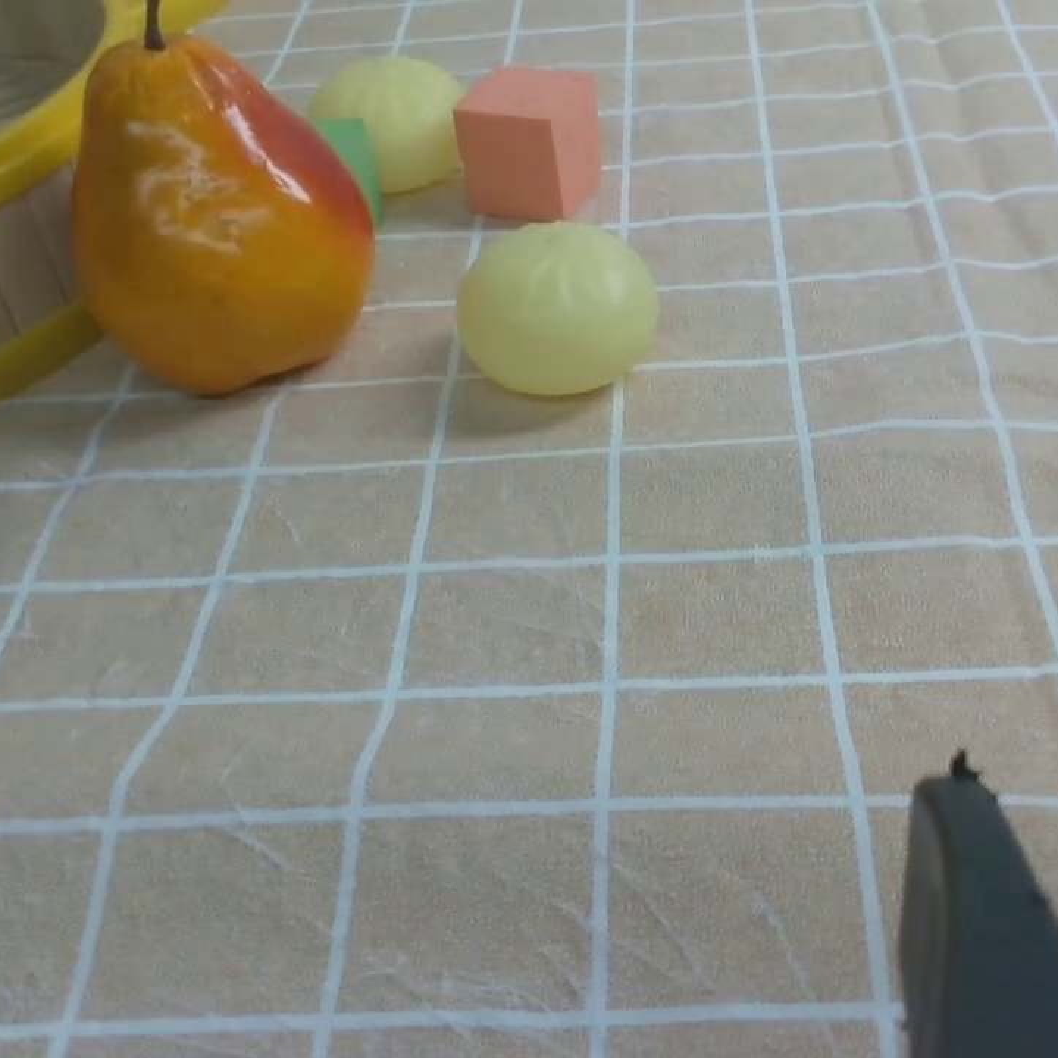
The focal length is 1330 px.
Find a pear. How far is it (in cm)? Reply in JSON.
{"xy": [222, 235], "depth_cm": 35.1}
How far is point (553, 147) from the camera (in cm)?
42.2
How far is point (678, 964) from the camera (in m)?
0.25
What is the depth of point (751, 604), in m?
0.31
